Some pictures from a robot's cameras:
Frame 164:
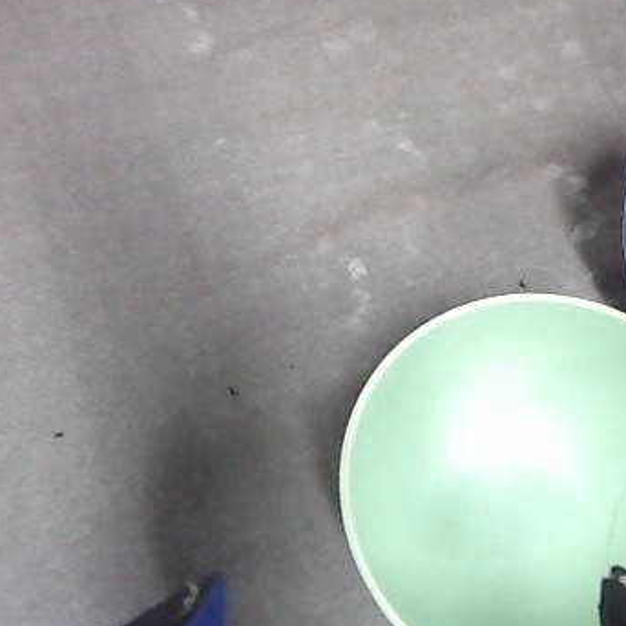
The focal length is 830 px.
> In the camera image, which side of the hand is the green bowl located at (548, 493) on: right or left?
Right.
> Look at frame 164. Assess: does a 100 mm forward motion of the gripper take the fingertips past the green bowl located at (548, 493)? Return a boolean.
False
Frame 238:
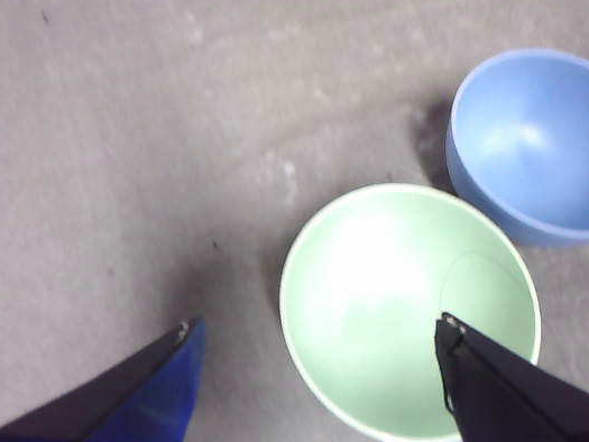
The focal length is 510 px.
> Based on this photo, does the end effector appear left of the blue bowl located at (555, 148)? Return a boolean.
True
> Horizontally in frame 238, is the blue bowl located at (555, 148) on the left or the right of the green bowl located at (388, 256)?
Right.
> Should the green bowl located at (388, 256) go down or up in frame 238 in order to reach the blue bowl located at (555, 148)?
Up.
